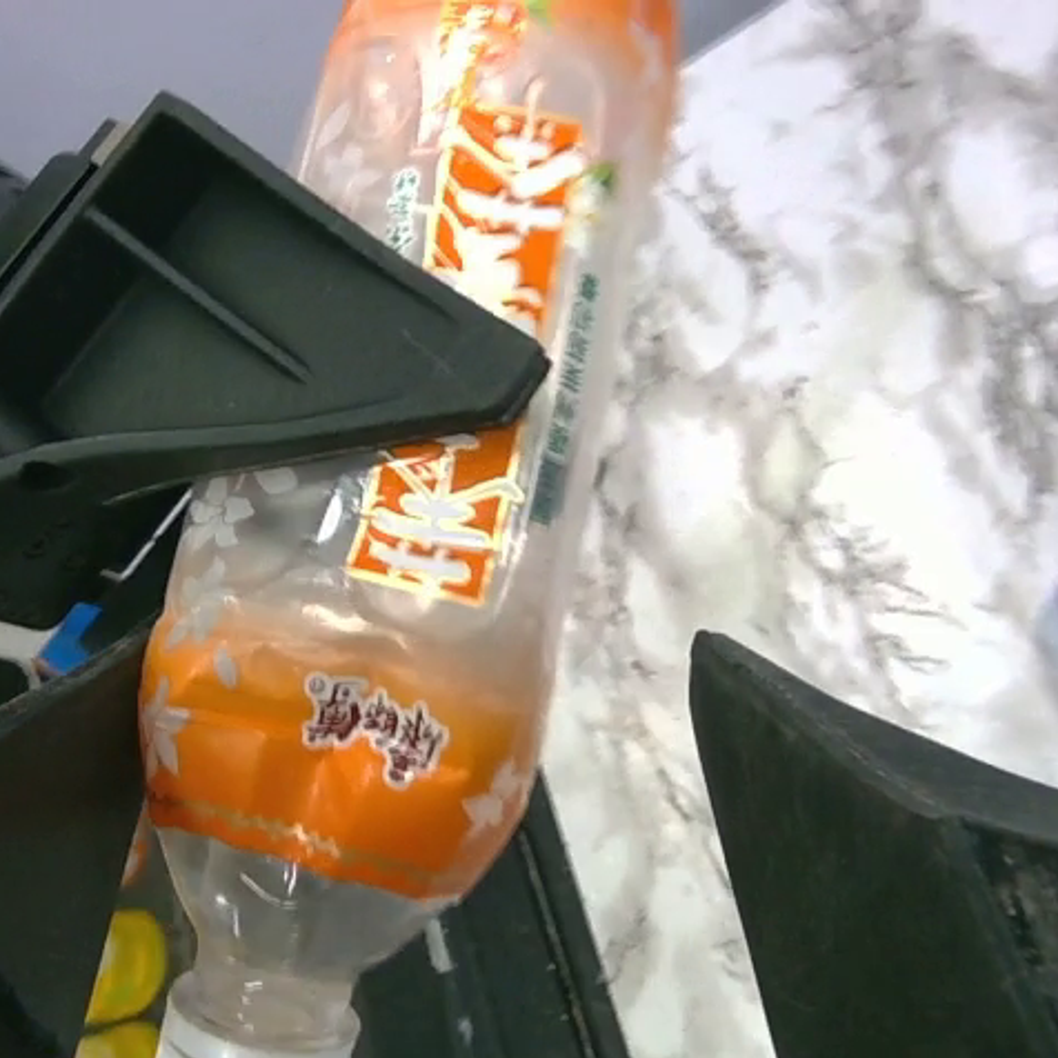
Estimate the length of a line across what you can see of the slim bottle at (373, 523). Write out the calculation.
Physical size ≈ 6.3 cm
Edges: (198, 488), (572, 564)
Apparent size = √((572 − 198)² + (564 − 488)²) = 382 px
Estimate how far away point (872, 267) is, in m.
0.486
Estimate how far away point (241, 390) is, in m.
0.140
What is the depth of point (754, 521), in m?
0.483
